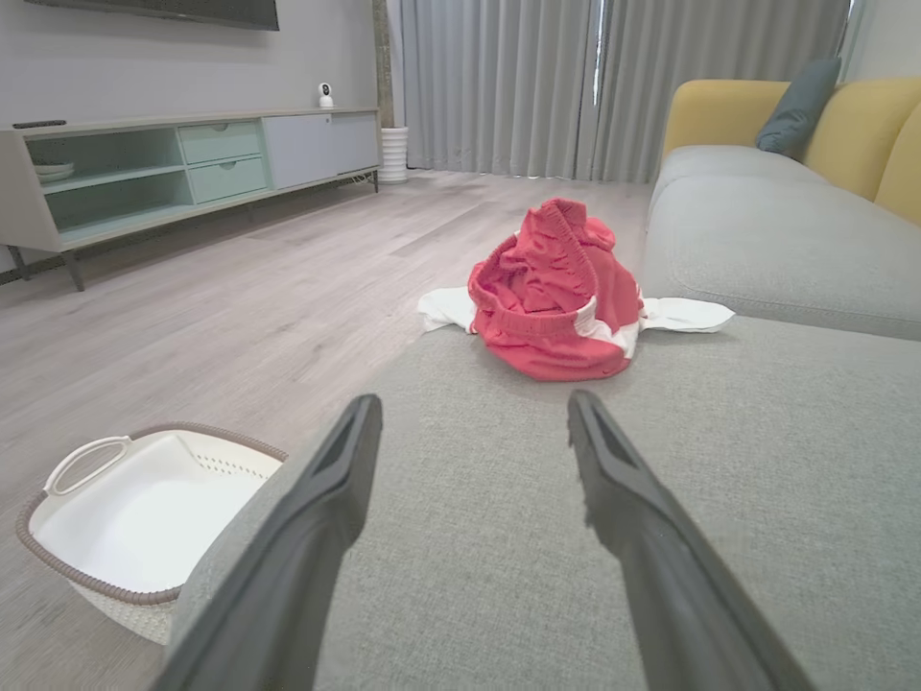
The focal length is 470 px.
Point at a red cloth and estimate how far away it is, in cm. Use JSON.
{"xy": [552, 272], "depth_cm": 38.7}
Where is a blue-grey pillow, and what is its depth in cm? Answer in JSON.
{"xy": [786, 131], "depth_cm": 203.6}
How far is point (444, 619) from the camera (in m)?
0.219
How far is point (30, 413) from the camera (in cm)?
97.0
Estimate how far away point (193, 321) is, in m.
1.363
